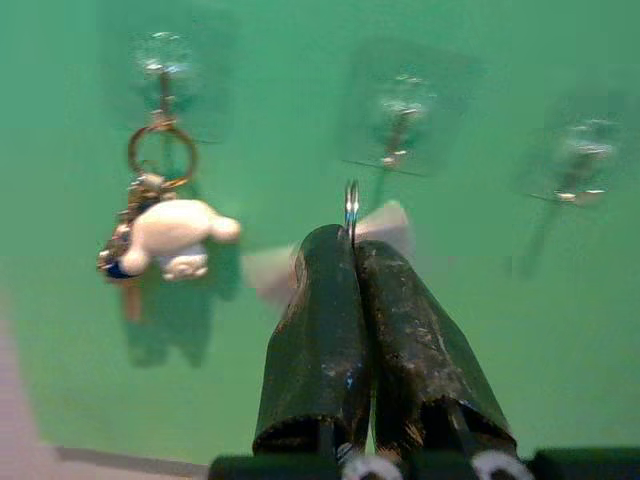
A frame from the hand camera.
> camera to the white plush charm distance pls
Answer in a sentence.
The white plush charm sits 16.9 cm from the camera.
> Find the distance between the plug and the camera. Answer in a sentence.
I can't tell, because I don't see any plug.
